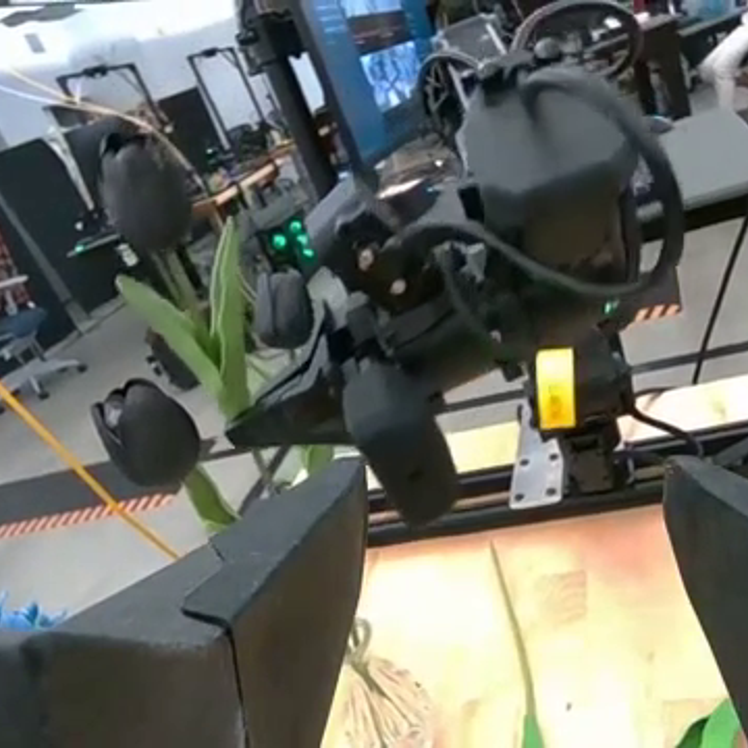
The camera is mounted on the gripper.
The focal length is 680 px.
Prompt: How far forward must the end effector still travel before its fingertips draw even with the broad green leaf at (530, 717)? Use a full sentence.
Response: The broad green leaf at (530, 717) lies ahead of the gripper tips, along the gripper axis, by 27.0 centimetres.

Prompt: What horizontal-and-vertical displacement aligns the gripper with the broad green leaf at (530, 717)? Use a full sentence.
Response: Before approaching the broad green leaf at (530, 717), the arm must first move 4.2 centimetres to the right and 33.2 centimetres down.

